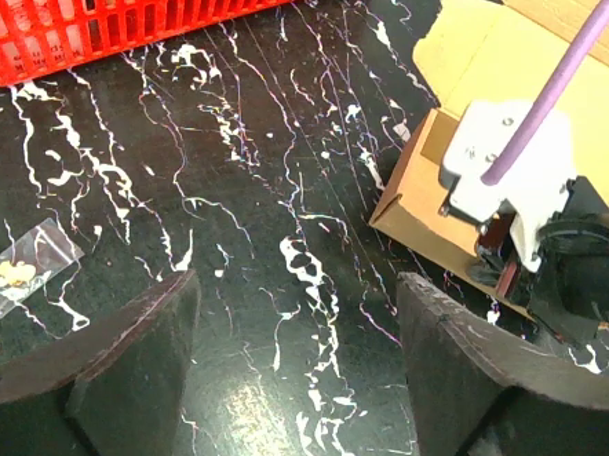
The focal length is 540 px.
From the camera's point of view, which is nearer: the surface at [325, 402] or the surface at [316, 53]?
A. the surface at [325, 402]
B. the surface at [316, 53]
A. the surface at [325, 402]
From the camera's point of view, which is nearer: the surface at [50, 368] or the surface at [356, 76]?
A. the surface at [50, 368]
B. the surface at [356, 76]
A. the surface at [50, 368]
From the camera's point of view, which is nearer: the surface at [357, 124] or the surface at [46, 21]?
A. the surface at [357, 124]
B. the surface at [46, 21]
B. the surface at [46, 21]
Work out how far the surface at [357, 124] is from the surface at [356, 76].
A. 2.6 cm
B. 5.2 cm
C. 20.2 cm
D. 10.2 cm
B. 5.2 cm
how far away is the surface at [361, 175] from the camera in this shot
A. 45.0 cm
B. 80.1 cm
A. 45.0 cm
